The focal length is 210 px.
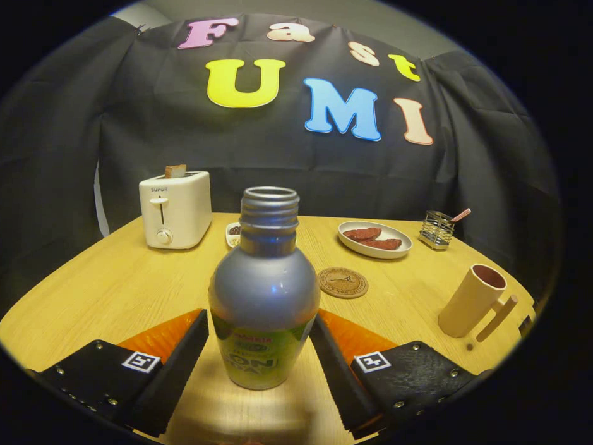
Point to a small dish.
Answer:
[233, 239]

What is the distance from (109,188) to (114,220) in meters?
0.17

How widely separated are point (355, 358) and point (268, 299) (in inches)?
2.14

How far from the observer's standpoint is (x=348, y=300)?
11.62 inches

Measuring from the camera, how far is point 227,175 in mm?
701

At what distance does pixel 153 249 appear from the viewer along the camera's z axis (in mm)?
367

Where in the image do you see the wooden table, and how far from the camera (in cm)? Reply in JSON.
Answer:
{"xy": [115, 292], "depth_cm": 21.0}

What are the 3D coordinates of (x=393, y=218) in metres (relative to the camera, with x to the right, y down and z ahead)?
(0.451, -0.026, 0.890)

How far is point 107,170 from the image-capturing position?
1.863ft

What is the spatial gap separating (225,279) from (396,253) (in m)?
0.42

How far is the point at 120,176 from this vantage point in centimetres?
59.6

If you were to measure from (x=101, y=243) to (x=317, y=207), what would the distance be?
29.09 inches

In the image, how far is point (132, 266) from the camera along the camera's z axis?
290 mm

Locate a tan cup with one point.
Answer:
(472, 299)

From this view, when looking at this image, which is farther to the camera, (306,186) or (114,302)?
(306,186)

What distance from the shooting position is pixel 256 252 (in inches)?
3.79

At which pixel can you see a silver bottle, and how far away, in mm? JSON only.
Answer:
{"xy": [264, 280], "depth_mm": 91}

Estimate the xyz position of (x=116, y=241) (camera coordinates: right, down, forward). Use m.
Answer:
(-0.443, 0.051, 0.370)

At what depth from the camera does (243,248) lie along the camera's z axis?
0.326 ft

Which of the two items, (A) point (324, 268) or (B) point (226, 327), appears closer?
(B) point (226, 327)

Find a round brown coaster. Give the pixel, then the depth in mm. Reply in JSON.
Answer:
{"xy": [342, 282], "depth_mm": 334}

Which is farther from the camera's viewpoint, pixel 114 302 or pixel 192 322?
pixel 114 302

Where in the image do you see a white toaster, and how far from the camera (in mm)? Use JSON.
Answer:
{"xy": [175, 210], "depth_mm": 347}
